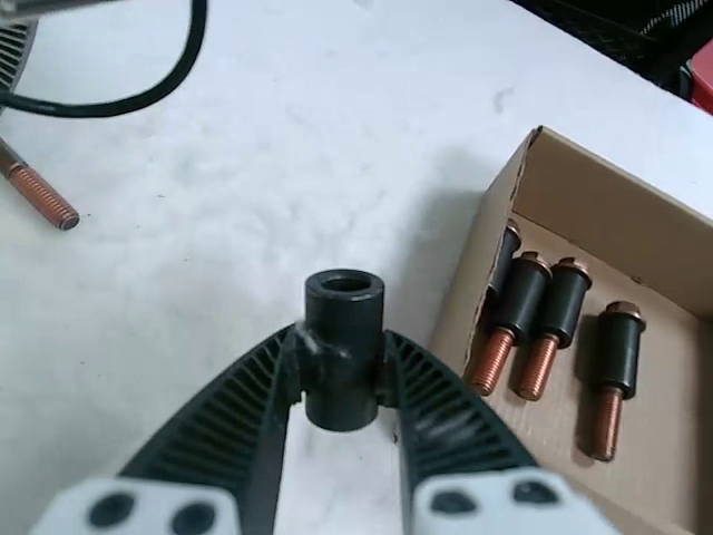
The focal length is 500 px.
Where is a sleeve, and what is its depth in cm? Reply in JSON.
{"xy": [344, 334], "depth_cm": 12.6}
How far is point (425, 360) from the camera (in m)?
0.117
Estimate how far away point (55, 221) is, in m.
0.183
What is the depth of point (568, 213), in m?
0.244
